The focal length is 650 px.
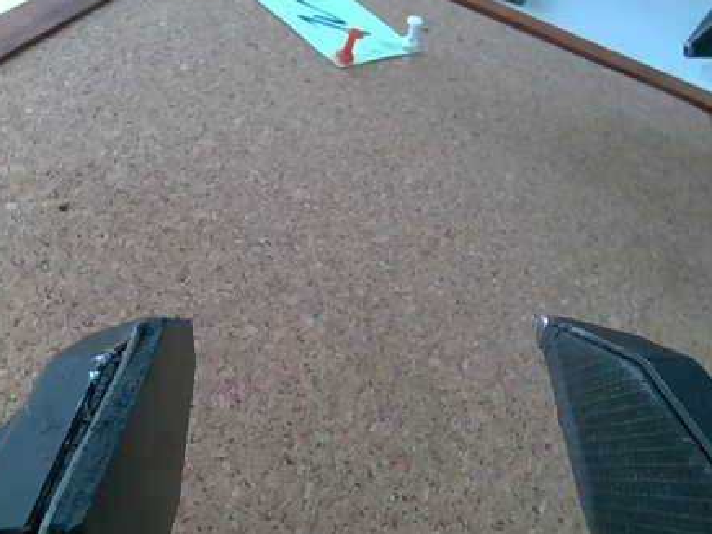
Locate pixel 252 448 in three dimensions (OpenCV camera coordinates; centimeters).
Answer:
(-2.3, 4.0, 14.0)

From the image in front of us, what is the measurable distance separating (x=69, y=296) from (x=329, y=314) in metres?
0.067

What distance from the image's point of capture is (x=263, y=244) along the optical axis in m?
0.187

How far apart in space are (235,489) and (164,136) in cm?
12.4

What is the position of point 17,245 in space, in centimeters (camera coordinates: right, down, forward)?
(-8.8, -0.6, 16.0)

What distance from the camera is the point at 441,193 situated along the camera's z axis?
0.756 ft

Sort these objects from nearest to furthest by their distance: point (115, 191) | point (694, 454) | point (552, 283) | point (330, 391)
point (694, 454)
point (330, 391)
point (115, 191)
point (552, 283)

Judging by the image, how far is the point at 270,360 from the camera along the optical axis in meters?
0.158

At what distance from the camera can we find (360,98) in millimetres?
259

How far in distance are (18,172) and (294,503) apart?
12.4 centimetres

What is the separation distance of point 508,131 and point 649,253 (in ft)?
0.244

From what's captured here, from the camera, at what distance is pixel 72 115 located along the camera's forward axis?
203 mm

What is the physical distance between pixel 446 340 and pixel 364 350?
2.6 cm

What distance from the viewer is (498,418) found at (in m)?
0.167

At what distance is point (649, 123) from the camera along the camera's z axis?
0.321 metres

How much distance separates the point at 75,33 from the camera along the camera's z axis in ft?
0.774

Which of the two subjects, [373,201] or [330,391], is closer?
[330,391]

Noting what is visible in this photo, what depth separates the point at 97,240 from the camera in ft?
0.557

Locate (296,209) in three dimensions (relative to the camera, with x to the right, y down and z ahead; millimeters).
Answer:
(-19, -18, 202)

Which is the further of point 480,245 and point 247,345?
point 480,245

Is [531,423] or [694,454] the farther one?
[531,423]

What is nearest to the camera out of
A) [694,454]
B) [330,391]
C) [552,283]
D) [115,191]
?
[694,454]
